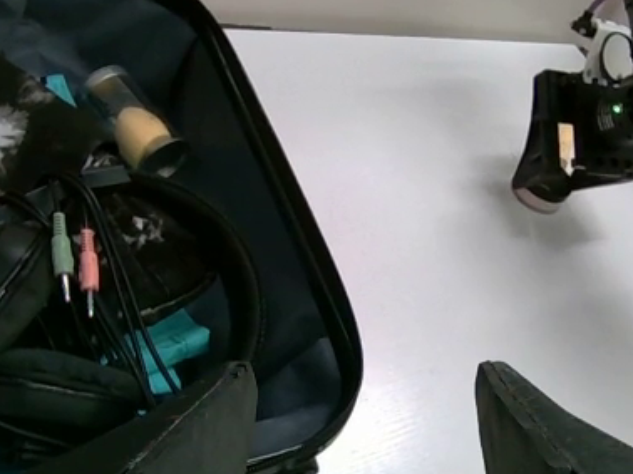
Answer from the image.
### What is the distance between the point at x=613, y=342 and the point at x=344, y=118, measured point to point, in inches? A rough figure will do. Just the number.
14

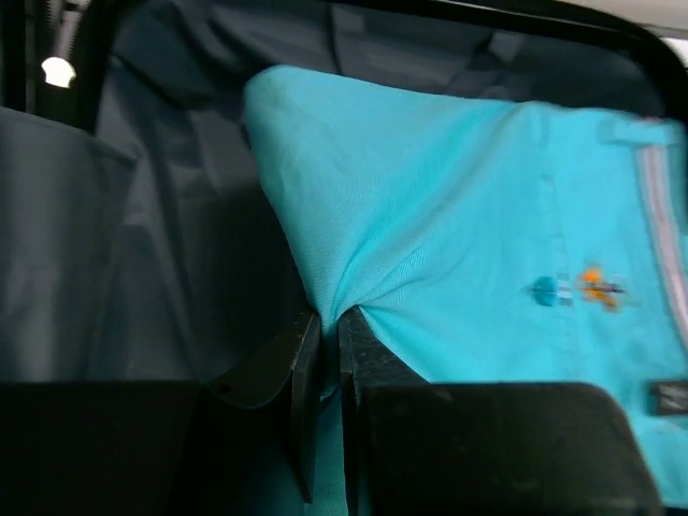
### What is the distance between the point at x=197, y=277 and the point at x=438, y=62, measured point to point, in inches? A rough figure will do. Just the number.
9

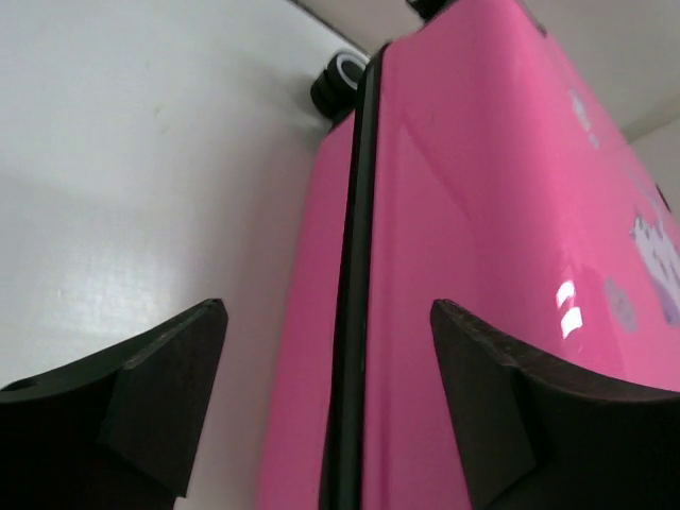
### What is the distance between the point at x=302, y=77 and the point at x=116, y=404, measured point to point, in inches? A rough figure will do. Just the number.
17

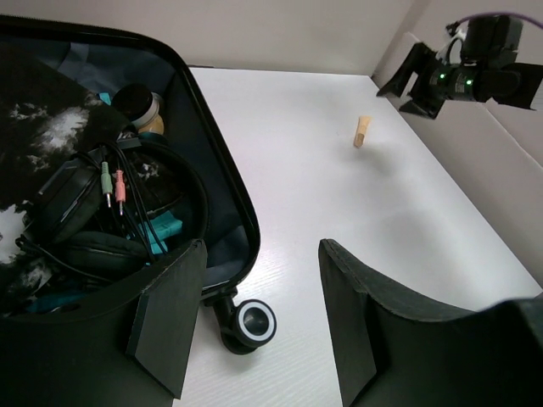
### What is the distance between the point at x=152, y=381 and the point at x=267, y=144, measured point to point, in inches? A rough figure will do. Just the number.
23

